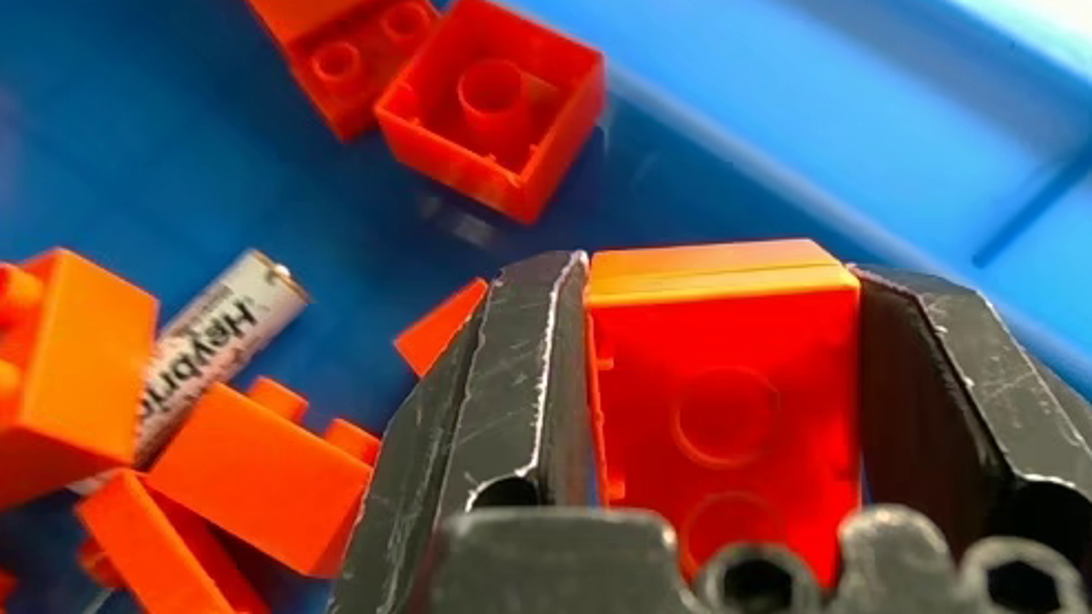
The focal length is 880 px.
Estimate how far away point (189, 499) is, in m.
0.14
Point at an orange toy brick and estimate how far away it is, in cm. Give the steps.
Position in the image: (54, 333)
Endpoints: (54, 251), (54, 488)
Apparent span = 488 - 251 = 237 px
Actual span ≈ 3.7 cm
Depth = focal length × actual span / apparent span = 880 × 3.7 / 237 = 13.7 cm
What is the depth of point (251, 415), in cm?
14.0
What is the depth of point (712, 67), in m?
0.17
